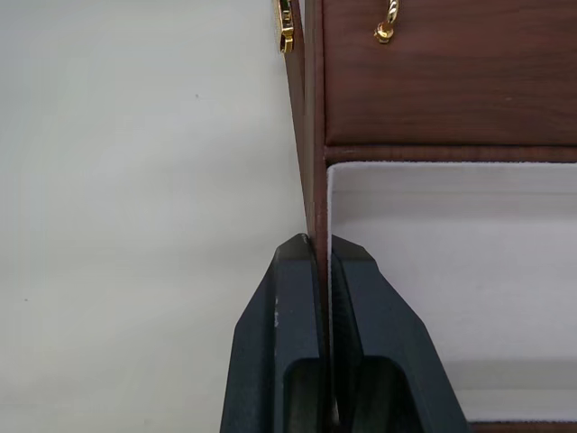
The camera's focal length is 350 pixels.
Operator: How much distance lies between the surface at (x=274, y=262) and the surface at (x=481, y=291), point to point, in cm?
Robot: 6.8 cm.
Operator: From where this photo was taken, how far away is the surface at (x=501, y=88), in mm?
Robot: 82 mm.
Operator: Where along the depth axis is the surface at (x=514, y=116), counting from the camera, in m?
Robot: 0.081 m.
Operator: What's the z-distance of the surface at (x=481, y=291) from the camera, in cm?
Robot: 10.4 cm.
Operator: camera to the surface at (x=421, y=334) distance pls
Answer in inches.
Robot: 2.5 in.
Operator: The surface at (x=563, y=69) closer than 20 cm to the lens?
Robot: Yes.
